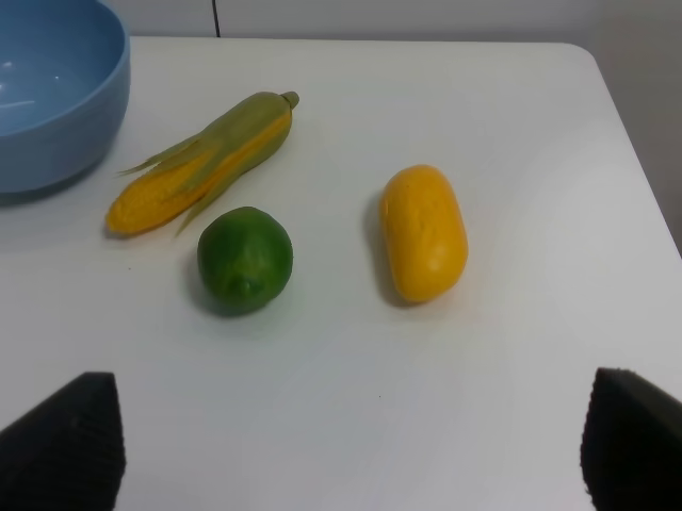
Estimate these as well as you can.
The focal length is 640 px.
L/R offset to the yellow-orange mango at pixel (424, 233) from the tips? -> 5.6 cm right
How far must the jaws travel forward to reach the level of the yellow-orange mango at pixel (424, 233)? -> 31.6 cm
